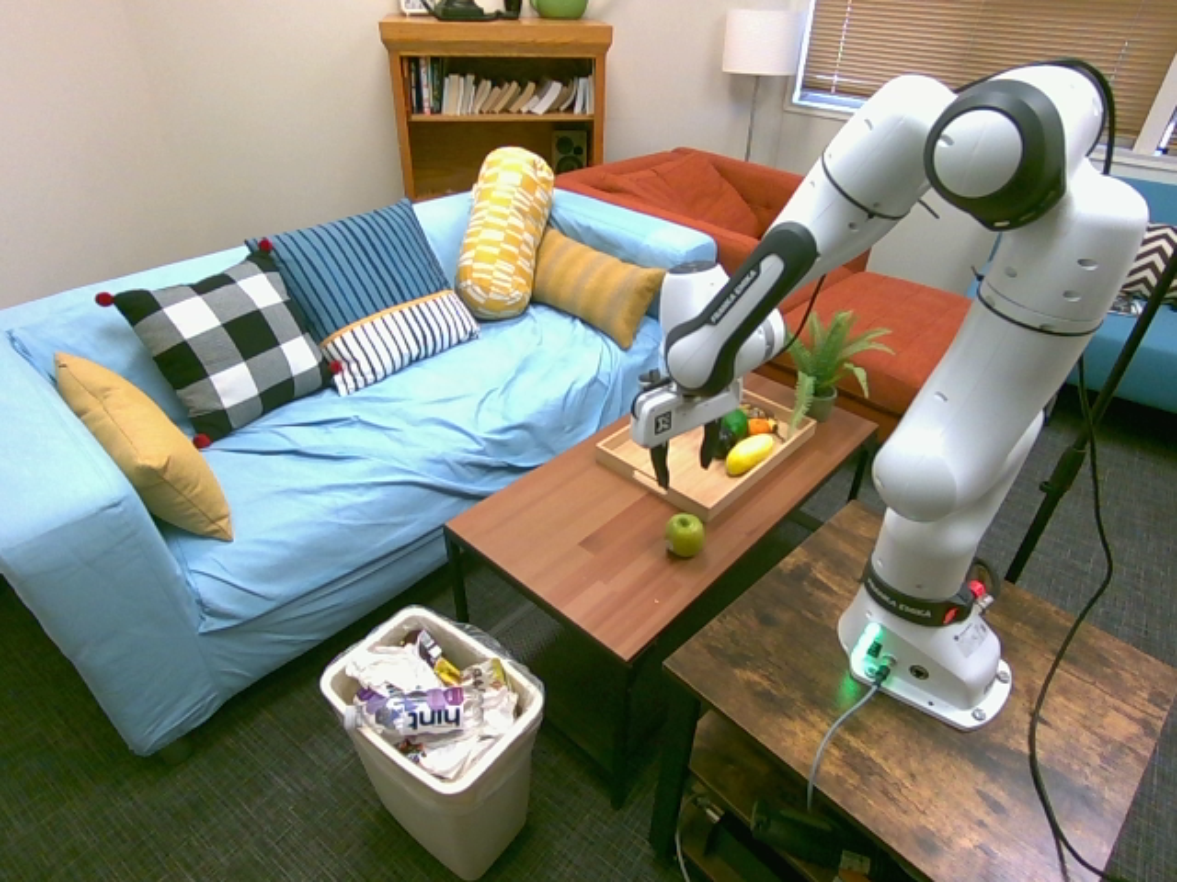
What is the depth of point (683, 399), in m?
1.072
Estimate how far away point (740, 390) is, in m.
1.135
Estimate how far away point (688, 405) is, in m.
1.091
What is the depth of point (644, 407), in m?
1.044
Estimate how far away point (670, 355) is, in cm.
91.5
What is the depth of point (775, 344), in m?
0.961
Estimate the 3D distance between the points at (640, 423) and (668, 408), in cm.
4.9
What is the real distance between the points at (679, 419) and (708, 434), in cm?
9.1
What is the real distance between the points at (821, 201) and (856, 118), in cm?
8.3
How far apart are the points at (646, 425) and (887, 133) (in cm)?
49.1
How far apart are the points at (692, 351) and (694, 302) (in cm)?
11.9
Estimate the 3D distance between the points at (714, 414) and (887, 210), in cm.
44.4
